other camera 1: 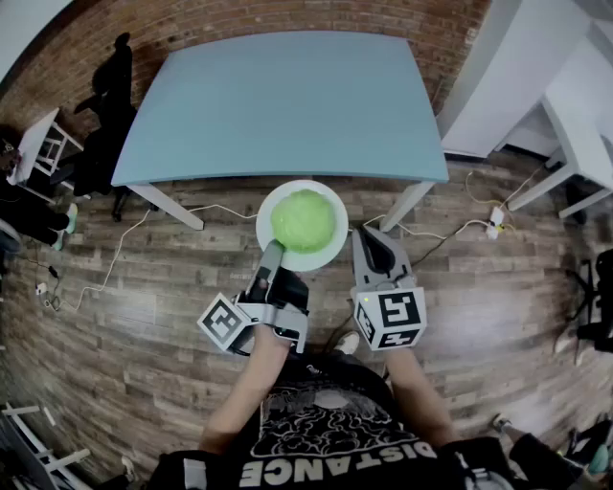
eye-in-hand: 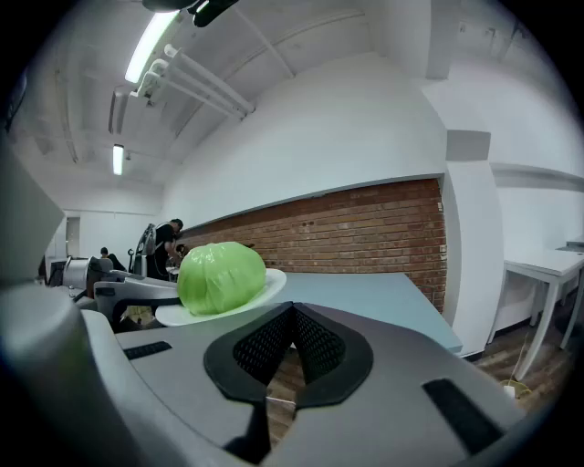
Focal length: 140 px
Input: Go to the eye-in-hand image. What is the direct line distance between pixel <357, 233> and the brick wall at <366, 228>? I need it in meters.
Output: ~0.08 meters.
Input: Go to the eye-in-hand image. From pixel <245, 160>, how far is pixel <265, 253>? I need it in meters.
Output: ~1.06 meters.
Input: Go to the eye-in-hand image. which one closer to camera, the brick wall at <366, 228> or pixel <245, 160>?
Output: The brick wall at <366, 228>.
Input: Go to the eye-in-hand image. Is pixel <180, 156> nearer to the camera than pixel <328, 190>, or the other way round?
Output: Pixel <328, 190>.
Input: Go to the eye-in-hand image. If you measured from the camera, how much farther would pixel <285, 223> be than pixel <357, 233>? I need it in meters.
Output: ~0.30 meters.
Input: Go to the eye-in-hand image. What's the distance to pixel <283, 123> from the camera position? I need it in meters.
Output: ~1.16 meters.
